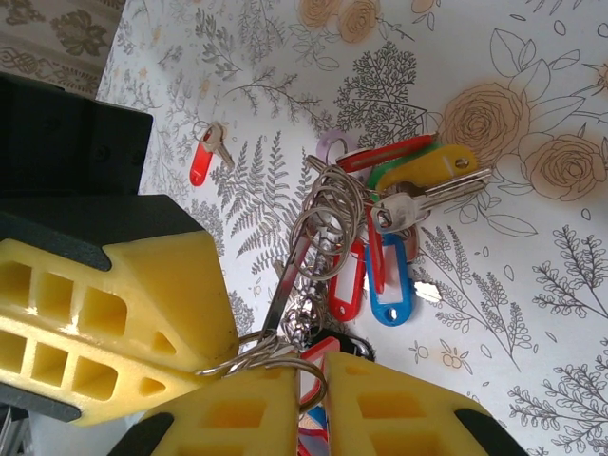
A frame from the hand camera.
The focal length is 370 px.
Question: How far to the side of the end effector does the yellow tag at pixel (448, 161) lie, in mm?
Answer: right: 64 millimetres

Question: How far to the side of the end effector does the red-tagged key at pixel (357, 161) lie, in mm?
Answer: right: 25 millimetres

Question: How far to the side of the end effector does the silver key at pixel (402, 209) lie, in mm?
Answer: right: 42 millimetres

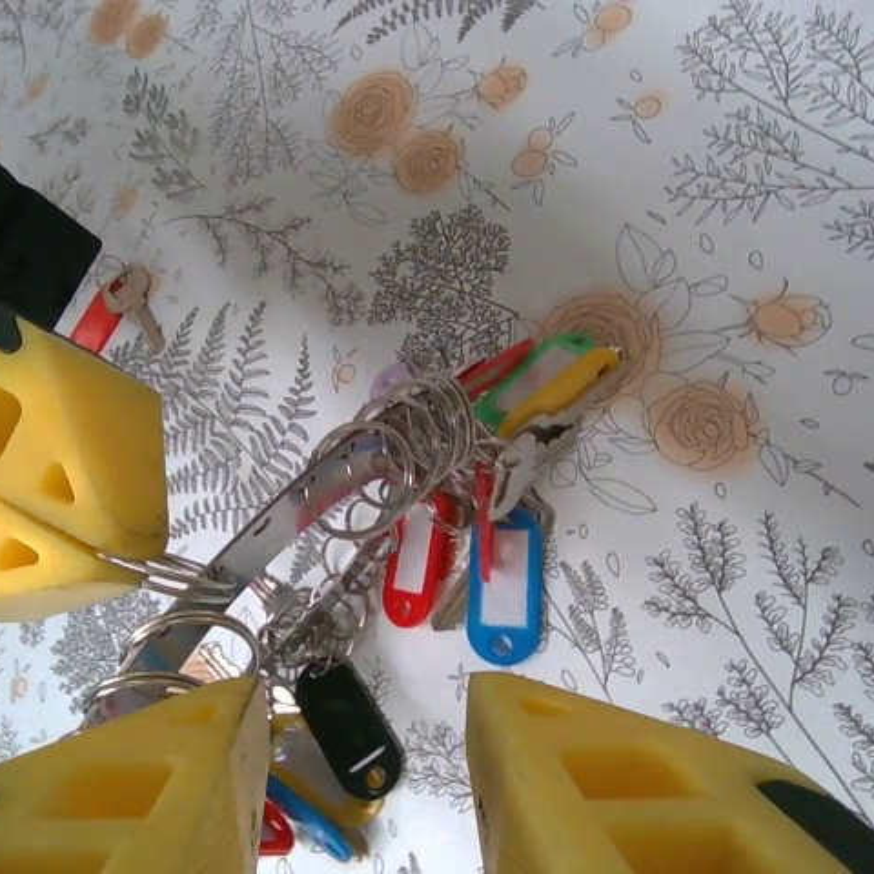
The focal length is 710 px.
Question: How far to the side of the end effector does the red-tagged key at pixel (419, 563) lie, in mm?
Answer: right: 20 millimetres

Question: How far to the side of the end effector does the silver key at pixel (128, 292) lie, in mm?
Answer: left: 110 millimetres

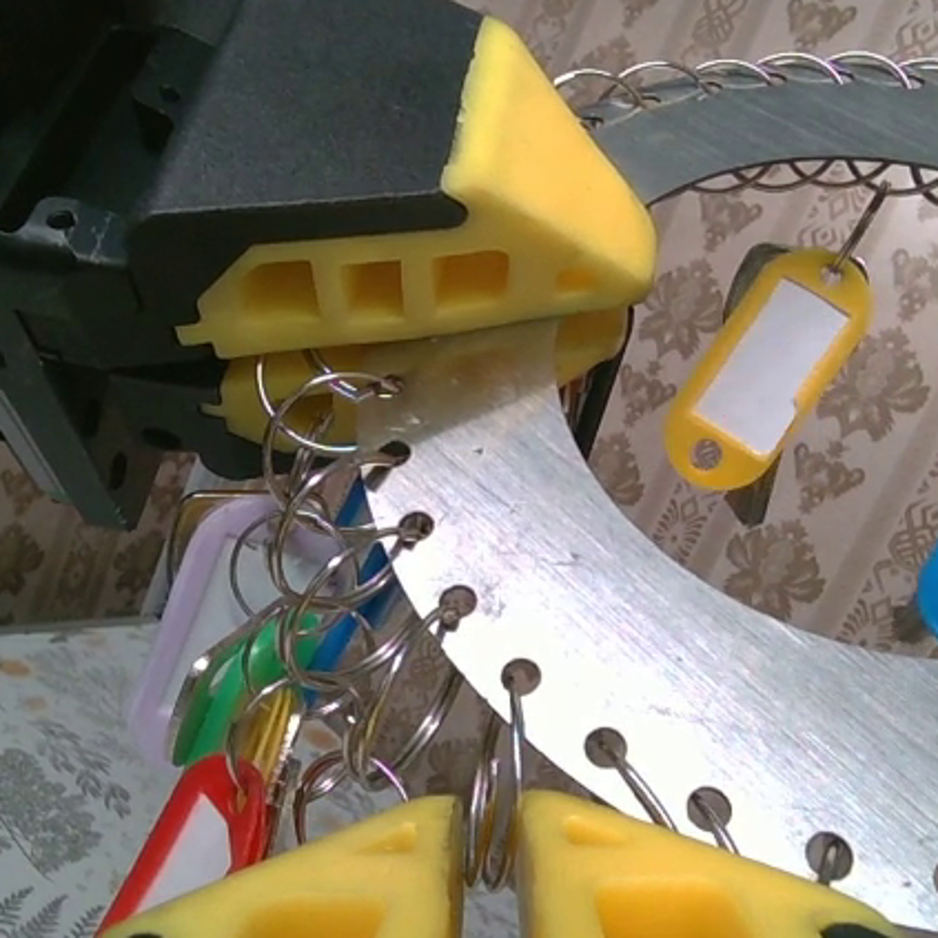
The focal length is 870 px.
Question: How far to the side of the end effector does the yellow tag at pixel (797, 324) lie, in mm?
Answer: right: 54 millimetres

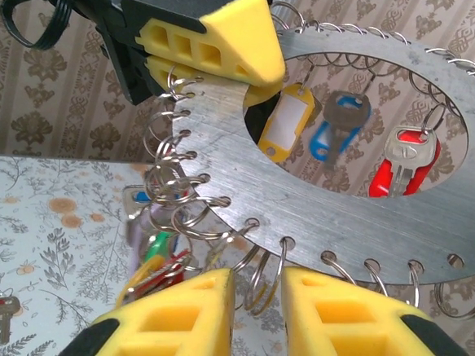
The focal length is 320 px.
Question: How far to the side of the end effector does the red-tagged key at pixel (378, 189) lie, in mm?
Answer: right: 63 millimetres

